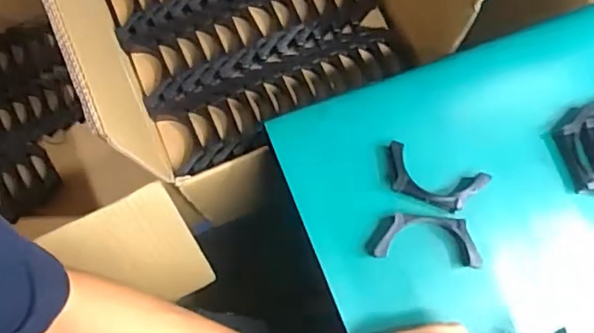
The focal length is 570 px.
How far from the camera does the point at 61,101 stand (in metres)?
0.82

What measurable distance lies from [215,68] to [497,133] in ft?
1.03

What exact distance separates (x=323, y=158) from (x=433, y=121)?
4.25 inches

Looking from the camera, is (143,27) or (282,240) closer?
(143,27)

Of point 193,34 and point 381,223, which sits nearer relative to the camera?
point 381,223

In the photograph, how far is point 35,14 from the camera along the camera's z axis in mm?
823

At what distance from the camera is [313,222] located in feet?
1.72

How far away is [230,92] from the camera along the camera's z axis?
63.7 cm

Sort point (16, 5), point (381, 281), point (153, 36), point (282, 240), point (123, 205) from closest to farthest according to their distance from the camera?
1. point (381, 281)
2. point (123, 205)
3. point (153, 36)
4. point (16, 5)
5. point (282, 240)

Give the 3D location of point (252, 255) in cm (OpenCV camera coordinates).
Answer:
(-7.6, 15.2, 97.2)

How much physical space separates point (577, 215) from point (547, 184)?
0.128ft

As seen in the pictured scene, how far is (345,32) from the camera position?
65.5 cm

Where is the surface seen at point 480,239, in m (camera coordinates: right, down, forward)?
(0.161, 0.065, 0.499)

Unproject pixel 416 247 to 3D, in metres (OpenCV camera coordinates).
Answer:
(0.107, 0.073, 0.510)

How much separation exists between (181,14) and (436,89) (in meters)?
0.32

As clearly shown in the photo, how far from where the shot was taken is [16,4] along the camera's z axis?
2.576 ft

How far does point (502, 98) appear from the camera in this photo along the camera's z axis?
1.746ft

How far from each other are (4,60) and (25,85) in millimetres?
68

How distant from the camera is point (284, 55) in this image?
2.144 ft

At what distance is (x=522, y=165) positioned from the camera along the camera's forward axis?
0.52 metres

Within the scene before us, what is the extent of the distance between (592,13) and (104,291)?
532mm

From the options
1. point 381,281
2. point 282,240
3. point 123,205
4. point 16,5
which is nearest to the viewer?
point 381,281

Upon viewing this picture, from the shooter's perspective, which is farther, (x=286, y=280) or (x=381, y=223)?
(x=286, y=280)
